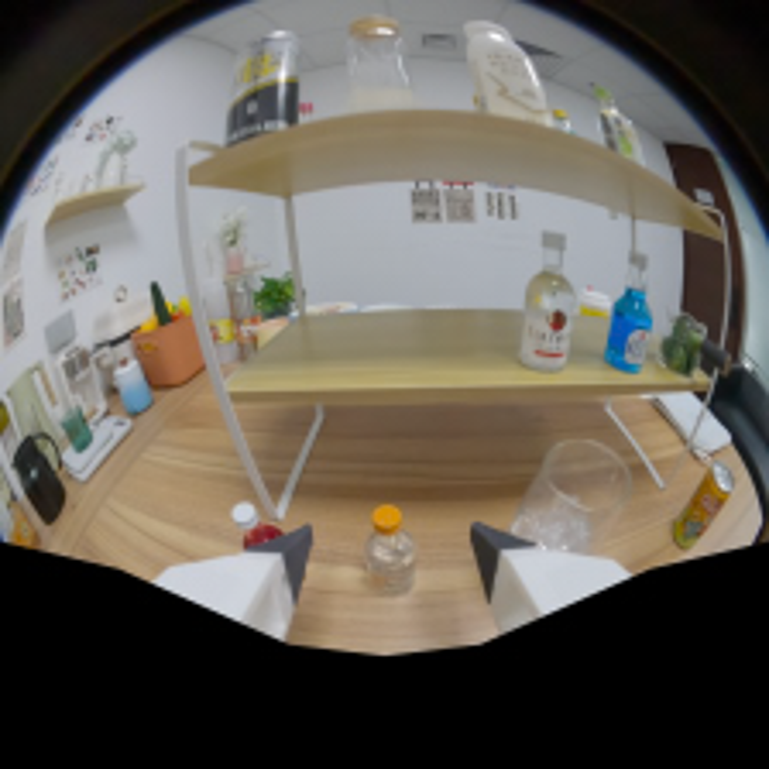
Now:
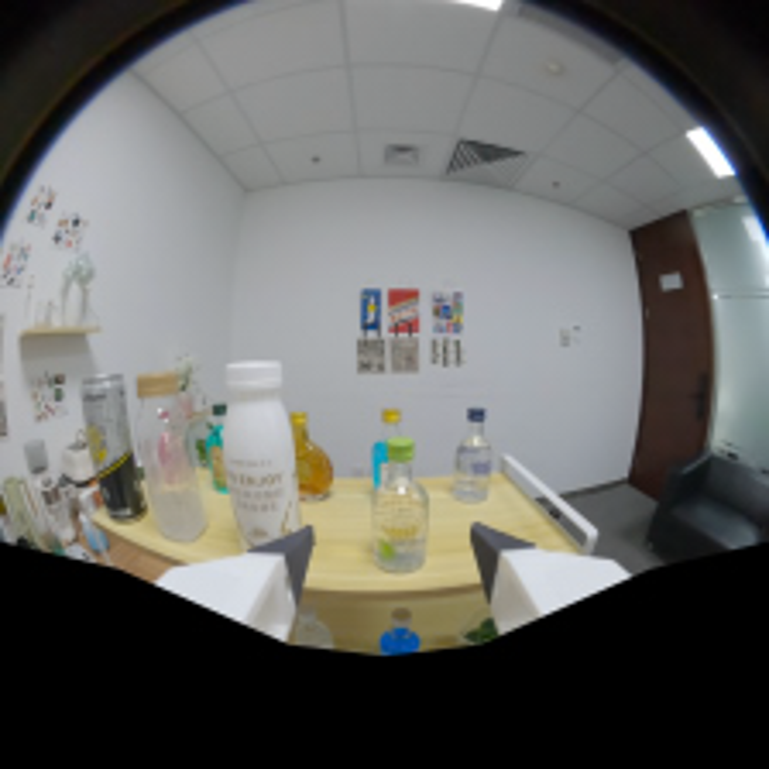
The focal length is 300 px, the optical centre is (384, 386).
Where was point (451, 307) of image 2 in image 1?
hidden
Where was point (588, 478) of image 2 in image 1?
hidden
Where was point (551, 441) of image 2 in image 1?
hidden
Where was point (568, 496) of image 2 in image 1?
hidden
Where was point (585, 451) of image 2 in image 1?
hidden
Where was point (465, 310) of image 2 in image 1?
hidden
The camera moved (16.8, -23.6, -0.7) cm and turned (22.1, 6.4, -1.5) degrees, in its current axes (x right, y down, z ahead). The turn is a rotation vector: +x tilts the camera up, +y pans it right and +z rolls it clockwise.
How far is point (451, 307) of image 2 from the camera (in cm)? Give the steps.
Match in image 1: hidden, so can't triangulate
Depth ~ 195.6 cm
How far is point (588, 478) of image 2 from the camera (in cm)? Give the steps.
Match in image 1: hidden, so can't triangulate
Depth ~ 213.5 cm
